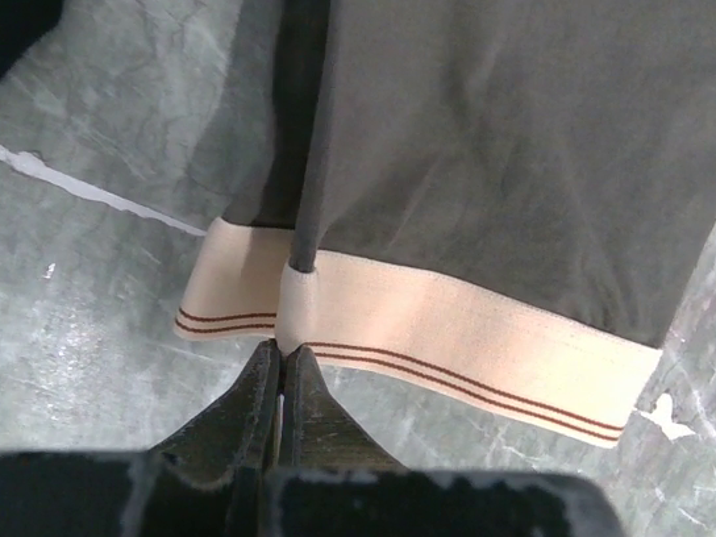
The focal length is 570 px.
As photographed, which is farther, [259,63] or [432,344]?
[432,344]

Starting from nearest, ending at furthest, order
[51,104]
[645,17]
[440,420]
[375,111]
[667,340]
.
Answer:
[51,104] → [375,111] → [645,17] → [440,420] → [667,340]

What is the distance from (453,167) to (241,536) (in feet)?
0.474

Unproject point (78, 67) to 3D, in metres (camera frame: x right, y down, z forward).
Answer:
(-0.069, -0.049, 0.136)

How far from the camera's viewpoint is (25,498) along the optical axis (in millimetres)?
30

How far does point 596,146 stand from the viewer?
0.618 ft

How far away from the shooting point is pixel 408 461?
210mm

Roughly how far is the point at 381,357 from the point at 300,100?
0.269ft

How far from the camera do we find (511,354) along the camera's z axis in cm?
19.2

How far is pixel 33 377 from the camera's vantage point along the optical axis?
0.504 ft

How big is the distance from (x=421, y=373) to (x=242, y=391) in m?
0.093

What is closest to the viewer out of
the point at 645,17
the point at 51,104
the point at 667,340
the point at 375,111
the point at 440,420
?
the point at 51,104

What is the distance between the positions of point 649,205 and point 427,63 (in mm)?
93

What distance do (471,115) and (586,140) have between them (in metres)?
0.041

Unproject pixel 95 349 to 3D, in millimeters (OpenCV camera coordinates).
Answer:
(-76, 23, 157)

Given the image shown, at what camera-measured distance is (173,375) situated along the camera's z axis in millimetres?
168

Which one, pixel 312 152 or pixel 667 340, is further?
pixel 667 340

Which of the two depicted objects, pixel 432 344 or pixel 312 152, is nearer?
pixel 312 152

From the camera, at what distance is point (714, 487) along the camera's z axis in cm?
27.8

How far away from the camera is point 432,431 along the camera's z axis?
0.209 meters

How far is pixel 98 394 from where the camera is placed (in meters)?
0.162

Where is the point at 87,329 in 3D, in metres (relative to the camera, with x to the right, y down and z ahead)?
(-0.077, 0.017, 0.155)

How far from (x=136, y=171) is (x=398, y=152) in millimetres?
74
